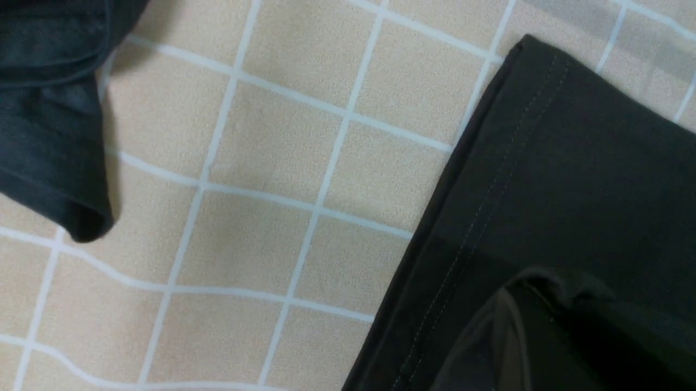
Prompt: Of the spot at pixel column 81, row 109 and the spot at pixel column 454, row 207, is the latter farther from the camera?
Response: Yes.

Prompt: Kindly provide the distance between the spot at pixel column 454, row 207 and the spot at pixel column 257, row 119.
Response: ~86 mm

Prompt: I want to know how far the spot at pixel column 81, row 109 is from the spot at pixel column 342, row 334.
Response: I'd say 130 mm.

Prompt: camera to the spot at pixel column 342, row 334 distance pls
Response: Estimated at 208 mm.

Prompt: Give the depth of the spot at pixel column 212, row 338 relative to the camera.
Response: Approximately 193 mm.

Prompt: How far off is the spot at pixel column 421, row 81 from whoever took this picture?
Response: 193 mm from the camera.

Prompt: What's the range from the camera to the spot at pixel column 273, row 244?
Response: 194 mm from the camera.

Prompt: How far do you reckon the spot at pixel column 212, row 338 is from the spot at pixel column 273, row 244?
Response: Estimated: 44 mm.

